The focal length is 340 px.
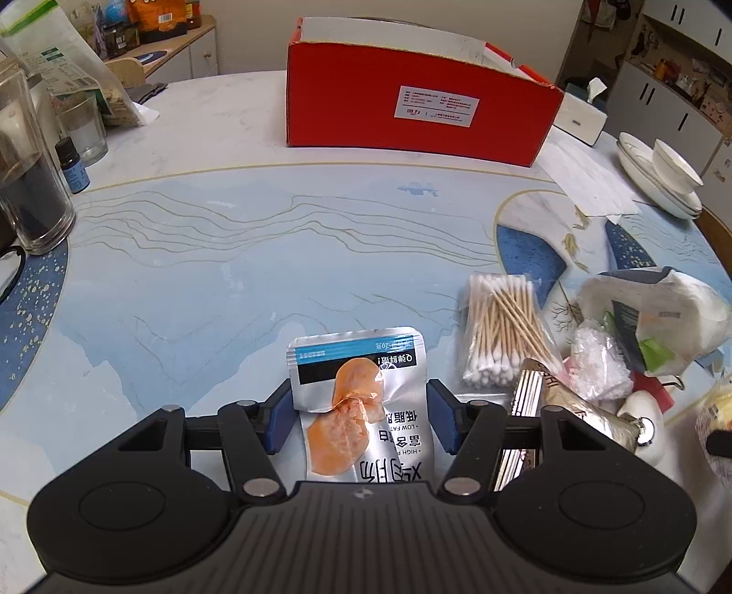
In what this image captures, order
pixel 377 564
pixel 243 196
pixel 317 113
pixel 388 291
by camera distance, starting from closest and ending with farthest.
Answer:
pixel 377 564 → pixel 388 291 → pixel 243 196 → pixel 317 113

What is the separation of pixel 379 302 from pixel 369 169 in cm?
14.9

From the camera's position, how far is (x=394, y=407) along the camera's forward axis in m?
0.15

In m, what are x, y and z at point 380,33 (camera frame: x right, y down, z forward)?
(0.027, -0.377, 0.366)

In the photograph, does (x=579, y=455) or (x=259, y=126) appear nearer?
(x=579, y=455)

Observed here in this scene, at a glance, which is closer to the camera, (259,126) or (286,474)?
(286,474)

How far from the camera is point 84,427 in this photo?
0.457ft

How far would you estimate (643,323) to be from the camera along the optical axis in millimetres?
152

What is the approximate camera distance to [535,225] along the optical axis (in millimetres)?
285

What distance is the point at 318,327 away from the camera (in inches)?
7.78

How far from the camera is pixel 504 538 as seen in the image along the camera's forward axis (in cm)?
4.5

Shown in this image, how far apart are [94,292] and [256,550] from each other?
0.767 feet

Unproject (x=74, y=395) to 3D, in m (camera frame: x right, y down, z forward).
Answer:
(-0.175, 0.055, 0.148)

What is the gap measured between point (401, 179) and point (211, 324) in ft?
0.68

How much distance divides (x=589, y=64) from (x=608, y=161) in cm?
260.4

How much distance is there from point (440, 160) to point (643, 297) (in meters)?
0.24

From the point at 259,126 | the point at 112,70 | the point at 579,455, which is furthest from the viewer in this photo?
the point at 112,70

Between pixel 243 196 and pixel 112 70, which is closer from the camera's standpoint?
pixel 243 196

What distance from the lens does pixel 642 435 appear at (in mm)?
135

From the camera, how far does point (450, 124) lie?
30.0 centimetres

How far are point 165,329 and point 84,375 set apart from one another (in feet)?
0.21

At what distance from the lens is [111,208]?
0.24 metres

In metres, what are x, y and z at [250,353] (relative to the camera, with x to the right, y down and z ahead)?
(-0.062, 0.027, 0.183)
